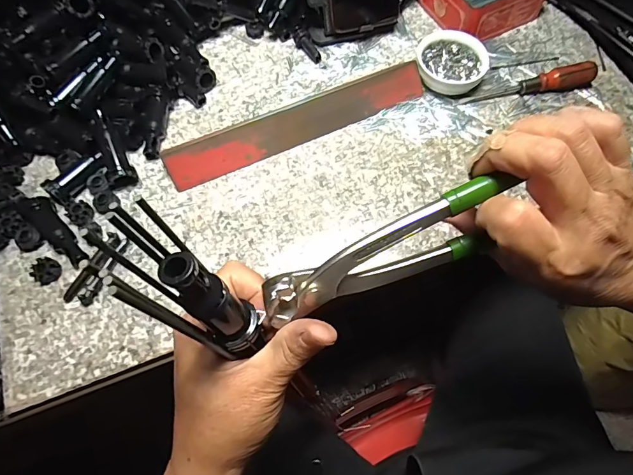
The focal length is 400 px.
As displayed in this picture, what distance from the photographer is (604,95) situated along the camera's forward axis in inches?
16.04

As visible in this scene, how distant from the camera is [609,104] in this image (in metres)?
0.40

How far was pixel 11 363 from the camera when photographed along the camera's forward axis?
32.7 centimetres

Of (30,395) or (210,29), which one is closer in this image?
(30,395)

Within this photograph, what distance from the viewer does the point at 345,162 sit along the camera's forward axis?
385 millimetres

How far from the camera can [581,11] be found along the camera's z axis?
439mm

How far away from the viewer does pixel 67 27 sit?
41.6 centimetres

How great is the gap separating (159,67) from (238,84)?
0.241ft

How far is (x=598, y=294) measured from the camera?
0.648ft

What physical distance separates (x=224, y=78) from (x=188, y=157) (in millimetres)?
117

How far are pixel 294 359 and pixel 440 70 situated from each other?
13.87 inches

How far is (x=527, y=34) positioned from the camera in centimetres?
45.1

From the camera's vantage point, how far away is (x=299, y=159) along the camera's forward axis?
38.9cm

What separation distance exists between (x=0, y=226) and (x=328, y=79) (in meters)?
0.32

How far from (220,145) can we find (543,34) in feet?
1.29

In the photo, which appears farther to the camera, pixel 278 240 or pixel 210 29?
pixel 210 29

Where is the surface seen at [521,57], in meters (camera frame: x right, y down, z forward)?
(0.234, -0.206, 0.435)

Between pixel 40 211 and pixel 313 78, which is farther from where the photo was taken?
pixel 313 78

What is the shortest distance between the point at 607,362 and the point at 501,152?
0.74 metres

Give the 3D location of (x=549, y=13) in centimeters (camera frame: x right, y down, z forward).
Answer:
(28.5, -27.4, 46.3)

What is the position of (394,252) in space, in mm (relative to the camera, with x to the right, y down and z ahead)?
(70, 13, 344)

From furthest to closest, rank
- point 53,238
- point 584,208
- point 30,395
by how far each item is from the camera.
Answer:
point 53,238
point 30,395
point 584,208

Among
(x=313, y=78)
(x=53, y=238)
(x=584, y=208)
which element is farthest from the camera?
(x=313, y=78)
